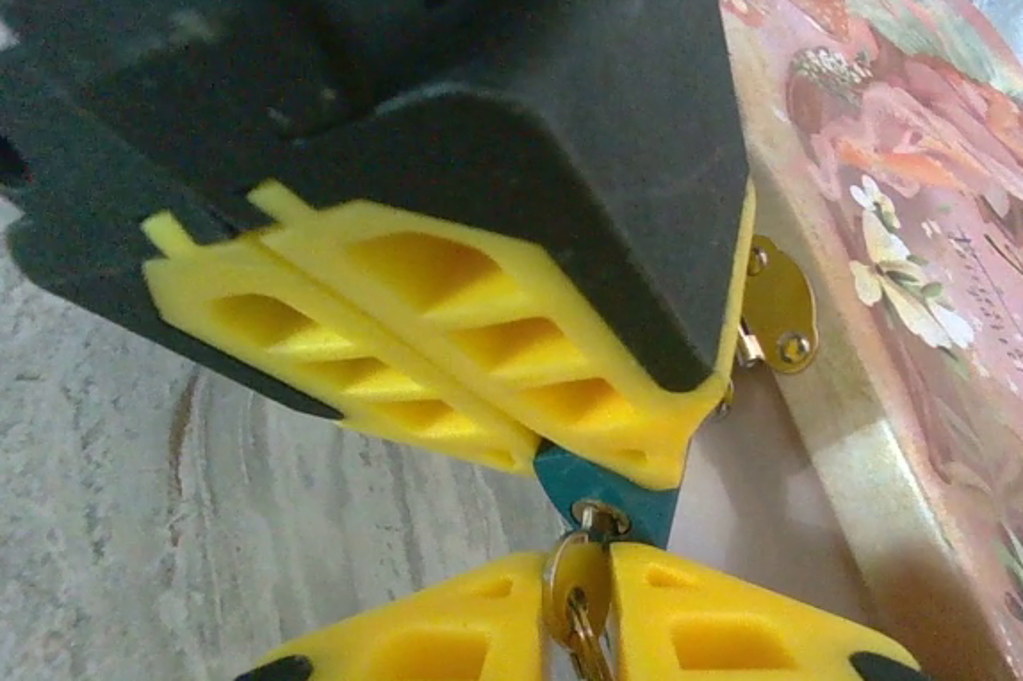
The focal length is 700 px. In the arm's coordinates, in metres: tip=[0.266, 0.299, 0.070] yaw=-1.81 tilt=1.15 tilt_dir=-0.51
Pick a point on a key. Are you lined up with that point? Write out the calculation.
Key: pixel (580, 624)
Spot straight below the gripper: (580, 581)
Error right in the image ~ -0.004 m
Error up in the image ~ -0.007 m
Image right, in the arm's axes = (cos(yaw), sin(yaw)) = (cos(-1.81), sin(-1.81)) = (-0.237, -0.972)
Image up, in the arm's axes = (-sin(yaw), cos(yaw)) = (0.972, -0.237)
Move = error right * image right + error up * image up = -0.004 * (-0.237, -0.972) + (-0.007) * (0.972, -0.237) = (-0.006, 0.006) m
New position = tip + move = (0.266, 0.299) + (-0.006, 0.006) = (0.260, 0.305) m
Length of the move = sqrt((-0.006)**2 + 0.006**2) = 0.008 m
Lined up (within 0.02 m)? 0.008 < 0.02, so yes
